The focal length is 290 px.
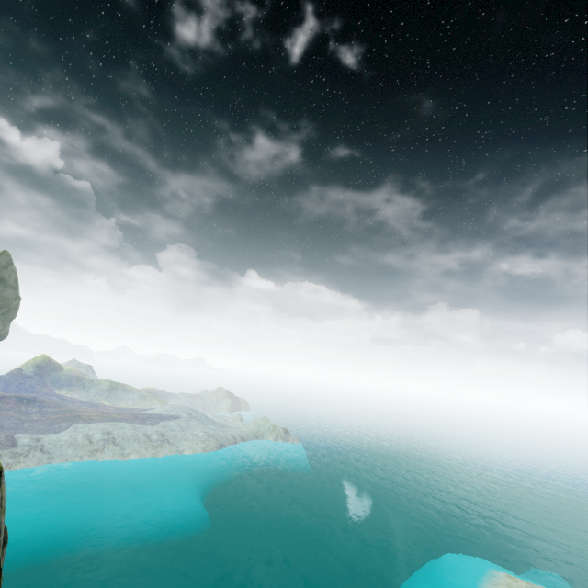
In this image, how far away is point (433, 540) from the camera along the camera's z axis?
48656 millimetres

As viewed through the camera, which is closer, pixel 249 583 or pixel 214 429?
pixel 249 583

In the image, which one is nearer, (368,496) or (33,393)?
(33,393)

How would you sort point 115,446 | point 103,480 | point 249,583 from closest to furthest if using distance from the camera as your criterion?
point 249,583
point 103,480
point 115,446

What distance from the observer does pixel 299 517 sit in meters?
48.0

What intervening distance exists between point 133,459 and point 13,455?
12532mm

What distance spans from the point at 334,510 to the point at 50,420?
46702 mm

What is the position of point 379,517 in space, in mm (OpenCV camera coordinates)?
(15522, 40425, 53125)

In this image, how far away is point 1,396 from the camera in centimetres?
4456

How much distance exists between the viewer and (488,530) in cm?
5362

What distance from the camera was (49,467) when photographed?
111 ft

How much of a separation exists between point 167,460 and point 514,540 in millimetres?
60200

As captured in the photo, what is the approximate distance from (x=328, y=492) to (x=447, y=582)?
35.2 metres

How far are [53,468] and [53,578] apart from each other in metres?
12.5

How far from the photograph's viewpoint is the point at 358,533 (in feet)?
147

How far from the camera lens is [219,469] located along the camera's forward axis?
46656 mm

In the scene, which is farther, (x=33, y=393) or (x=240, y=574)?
(x=33, y=393)

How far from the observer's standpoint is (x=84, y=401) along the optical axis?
196 ft

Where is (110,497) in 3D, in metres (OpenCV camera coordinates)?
(-19.86, 22.05, 31.86)

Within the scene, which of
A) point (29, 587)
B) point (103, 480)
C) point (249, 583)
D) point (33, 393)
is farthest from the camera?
point (33, 393)

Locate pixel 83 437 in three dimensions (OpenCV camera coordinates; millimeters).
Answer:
(-28127, 19180, 39219)

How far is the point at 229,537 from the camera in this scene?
4038cm

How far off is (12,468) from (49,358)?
39.1m
